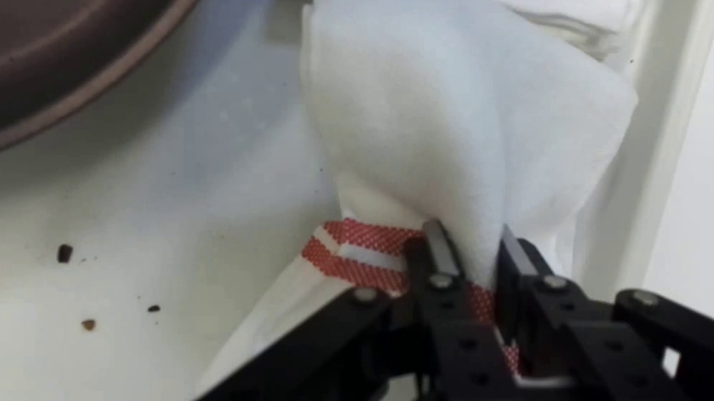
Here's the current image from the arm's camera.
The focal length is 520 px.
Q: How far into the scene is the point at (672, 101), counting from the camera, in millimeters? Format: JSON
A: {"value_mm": 237}
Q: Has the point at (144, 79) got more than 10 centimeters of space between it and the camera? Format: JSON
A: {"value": true}
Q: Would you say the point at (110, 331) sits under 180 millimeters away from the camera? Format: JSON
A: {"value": false}
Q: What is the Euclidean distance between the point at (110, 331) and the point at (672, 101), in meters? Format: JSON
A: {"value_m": 0.272}
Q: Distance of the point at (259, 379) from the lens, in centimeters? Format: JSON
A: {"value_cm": 9.5}
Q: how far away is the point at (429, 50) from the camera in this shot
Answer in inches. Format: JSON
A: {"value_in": 5.6}
